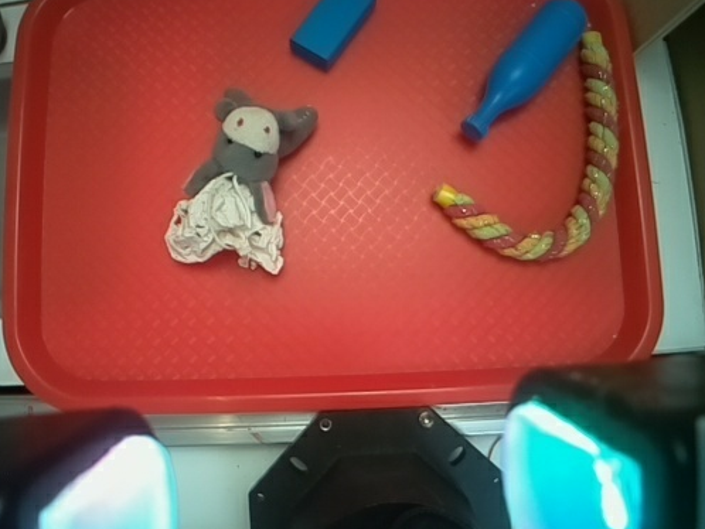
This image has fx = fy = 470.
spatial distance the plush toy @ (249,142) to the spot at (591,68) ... 0.228 m
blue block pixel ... (331,23)
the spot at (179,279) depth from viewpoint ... 0.286 m
